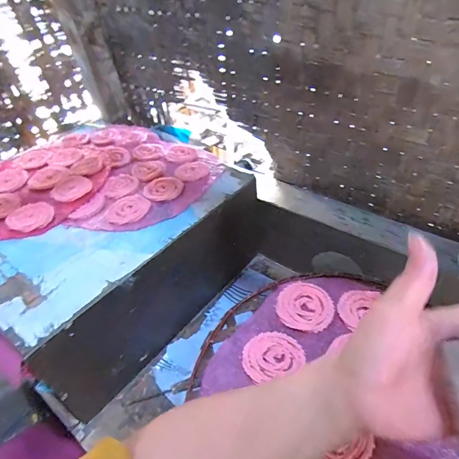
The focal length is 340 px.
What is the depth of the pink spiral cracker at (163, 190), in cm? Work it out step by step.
Opposite edges: (142, 190), (183, 188)
Physical span ≈ 8.8 cm
Span in the image = √((183 - 142)² + (190 - 188)²) = 41 px
Distance from the camera = focal length · physical span / span in the image = 340 · 8.8 / 41 = 73.0 cm
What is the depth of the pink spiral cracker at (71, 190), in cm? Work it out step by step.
Opposite edges: (54, 199), (88, 178)
Physical span ≈ 8.6 cm
Span in the image = √((88 - 54)² + (199 - 178)²) = 40 px
Distance from the camera = focal length · physical span / span in the image = 340 · 8.6 / 40 = 73.1 cm
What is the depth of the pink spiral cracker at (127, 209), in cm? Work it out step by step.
Opposite edges: (104, 216), (151, 204)
Physical span ≈ 9.8 cm
Span in the image = √((151 - 104)² + (216 - 204)²) = 49 px
Distance from the camera = focal length · physical span / span in the image = 340 · 9.8 / 49 = 68.0 cm
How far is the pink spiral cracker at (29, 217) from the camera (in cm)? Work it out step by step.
Opposite edges: (5, 224), (54, 208)
Physical span ≈ 10.1 cm
Span in the image = √((54 - 5)² + (224 - 208)²) = 52 px
Distance from the camera = focal length · physical span / span in the image = 340 · 10.1 / 52 = 66.0 cm
